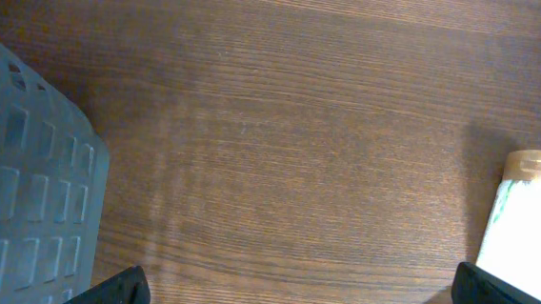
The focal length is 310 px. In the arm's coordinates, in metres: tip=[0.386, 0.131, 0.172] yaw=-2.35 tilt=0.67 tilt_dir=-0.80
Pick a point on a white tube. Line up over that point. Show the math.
White tube: pixel (527, 243)
Spot straight below the gripper: (297, 253)
Offset right in the picture ~ 0.189 m
Offset up in the picture ~ 0.011 m
Picture right, in the arm's axes = (cos(yaw), sin(yaw)) = (cos(-2.35), sin(-2.35)) = (-0.703, -0.711)
Picture up, in the arm's axes = (-sin(yaw), cos(yaw)) = (0.711, -0.703)
Move = offset right * picture right + offset up * picture up = 0.189 * (-0.703, -0.711) + 0.011 * (0.711, -0.703) = (-0.125, -0.142) m
Goal = tip + move = (0.386, 0.131) + (-0.125, -0.142) = (0.261, -0.011) m
Distance to move = sqrt((-0.125)**2 + (-0.142)**2) = 0.189 m
Lined up already (within 0.02 m)? 0.189 >= 0.02, so no
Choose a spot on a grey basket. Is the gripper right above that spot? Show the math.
Grey basket: pixel (52, 156)
Spot straight below the gripper: (297, 253)
Offset right in the picture ~ -0.161 m
Offset up in the picture ~ 0.063 m
Picture right, in the arm's axes = (cos(yaw), sin(yaw)) = (cos(-2.35), sin(-2.35)) = (-0.703, -0.711)
Picture up, in the arm's axes = (-sin(yaw), cos(yaw)) = (0.711, -0.703)
Move = offset right * picture right + offset up * picture up = -0.161 * (-0.703, -0.711) + 0.063 * (0.711, -0.703) = (0.158, 0.070) m
Goal = tip + move = (0.386, 0.131) + (0.158, 0.070) = (0.544, 0.201) m
Distance to move = sqrt(0.158**2 + 0.070**2) = 0.173 m
Lined up (within 0.02 m)? 0.173 >= 0.02, so no
